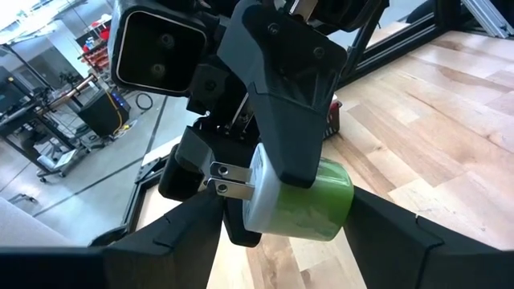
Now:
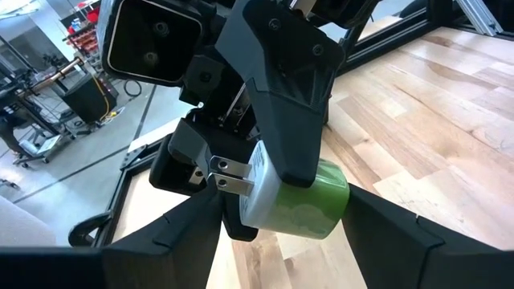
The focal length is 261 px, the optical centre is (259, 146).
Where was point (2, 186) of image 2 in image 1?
[22, 200]
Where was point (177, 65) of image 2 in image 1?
moved
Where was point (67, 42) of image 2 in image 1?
[82, 59]
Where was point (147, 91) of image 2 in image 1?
[158, 103]
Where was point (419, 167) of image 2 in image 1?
[435, 174]
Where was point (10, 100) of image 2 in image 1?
[29, 118]
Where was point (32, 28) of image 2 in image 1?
[49, 48]
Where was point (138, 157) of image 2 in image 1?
[152, 170]
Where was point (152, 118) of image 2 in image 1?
[164, 131]
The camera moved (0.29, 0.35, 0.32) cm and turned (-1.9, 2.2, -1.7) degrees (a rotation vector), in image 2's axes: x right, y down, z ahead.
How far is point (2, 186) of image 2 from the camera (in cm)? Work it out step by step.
In image 1: (22, 200)
Lens distortion: small
Without the rotation = (22, 200) rotated by (1.9, -2.2, 1.7) degrees = (3, 185)
Shift in x = 3 - 2 = 1 px, too small to triangulate
Depth ~ 360.5 cm
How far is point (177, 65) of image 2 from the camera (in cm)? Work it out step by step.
In image 1: it moved, so can't triangulate
Depth ~ 14.8 cm
